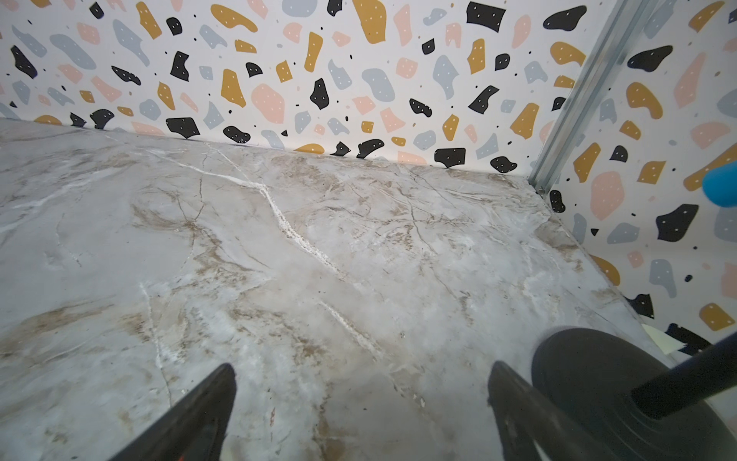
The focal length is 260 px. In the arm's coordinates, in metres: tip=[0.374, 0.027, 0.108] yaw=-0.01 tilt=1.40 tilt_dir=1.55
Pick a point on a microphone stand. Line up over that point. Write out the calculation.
Microphone stand: pixel (598, 379)
Where the gripper would land: (351, 460)
Offset right in the picture ≈ 0.174 m
Offset up in the picture ≈ 0.045 m
Picture right, in the arm's axes = (cos(yaw), sin(yaw)) = (cos(-0.01), sin(-0.01)) = (1.000, -0.010)
Picture up, in the arm's axes = (-sin(yaw), cos(yaw)) = (0.010, 1.000)
Move = offset right · picture right + offset up · picture up = 0.174 · (1.000, -0.010) + 0.045 · (0.010, 1.000) = (0.174, 0.043) m
New position = tip + move = (0.374, 0.027) + (0.174, 0.043) = (0.548, 0.070) m
Length of the move = √(0.174² + 0.043²) = 0.179 m
Lined up before the move (within 0.02 m)? 0.179 ≥ 0.02, so no
